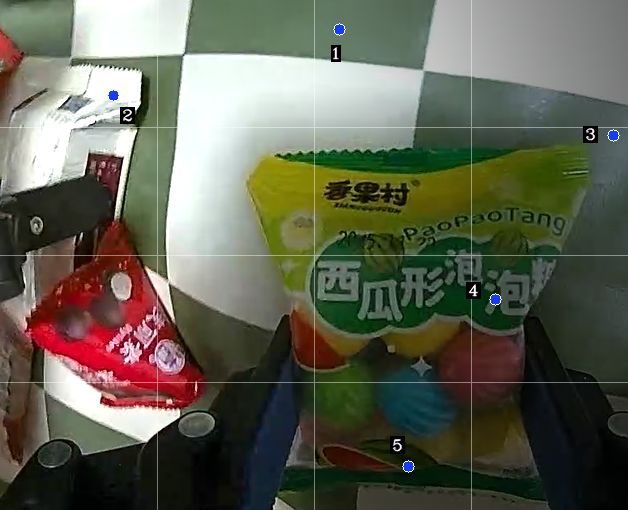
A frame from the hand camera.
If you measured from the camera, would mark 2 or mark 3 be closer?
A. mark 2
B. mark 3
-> B
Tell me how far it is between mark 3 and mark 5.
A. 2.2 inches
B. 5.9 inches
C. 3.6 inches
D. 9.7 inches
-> C
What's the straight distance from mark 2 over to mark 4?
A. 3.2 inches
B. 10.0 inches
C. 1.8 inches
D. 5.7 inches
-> D
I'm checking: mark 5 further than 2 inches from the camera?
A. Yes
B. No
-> A
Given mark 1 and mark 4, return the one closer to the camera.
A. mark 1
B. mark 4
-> B
